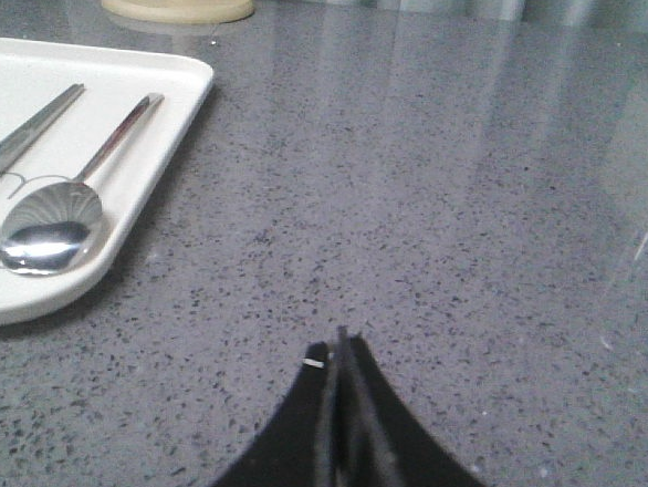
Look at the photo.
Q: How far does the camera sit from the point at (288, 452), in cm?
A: The camera is 7.5 centimetres from the point at (288, 452).
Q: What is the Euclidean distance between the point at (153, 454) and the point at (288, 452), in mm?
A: Estimated: 94 millimetres.
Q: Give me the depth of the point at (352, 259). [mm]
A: 232 millimetres from the camera.
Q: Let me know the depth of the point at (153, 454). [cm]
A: Close to 15.3 centimetres.
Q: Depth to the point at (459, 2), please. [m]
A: Looks like 0.643 metres.
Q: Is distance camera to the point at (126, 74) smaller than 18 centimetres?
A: No
